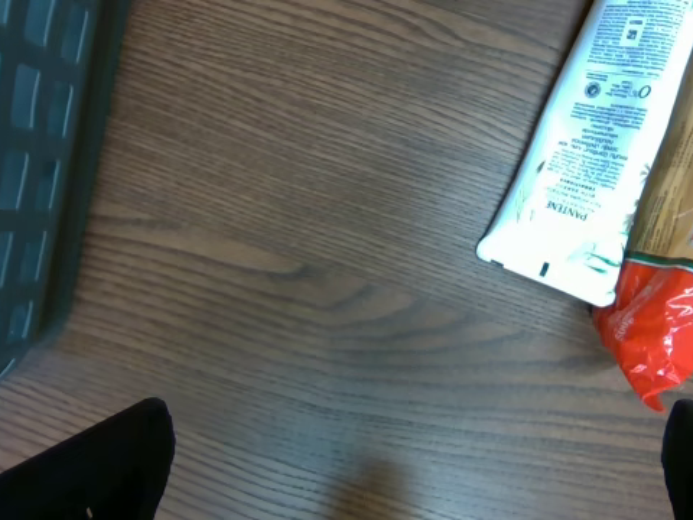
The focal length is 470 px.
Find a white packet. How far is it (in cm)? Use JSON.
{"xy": [555, 240], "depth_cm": 24.7}
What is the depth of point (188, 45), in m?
0.270
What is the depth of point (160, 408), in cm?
9.2
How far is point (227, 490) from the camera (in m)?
0.285
